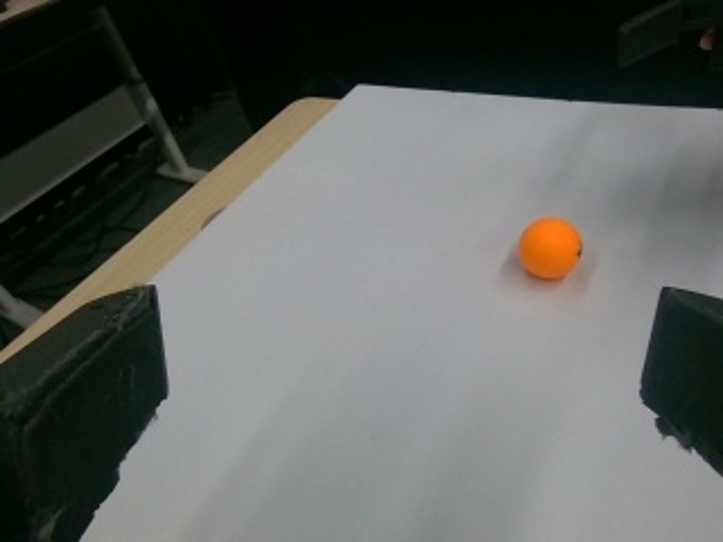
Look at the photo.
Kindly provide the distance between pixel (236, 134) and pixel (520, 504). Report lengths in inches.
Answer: 81.1 in
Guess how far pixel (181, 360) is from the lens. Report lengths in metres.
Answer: 0.350 m
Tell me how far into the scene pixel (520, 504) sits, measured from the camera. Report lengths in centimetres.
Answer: 24.1 cm
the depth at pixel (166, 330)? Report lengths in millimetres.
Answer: 374 mm
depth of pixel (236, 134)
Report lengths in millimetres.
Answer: 2080 mm
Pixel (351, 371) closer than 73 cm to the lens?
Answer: yes
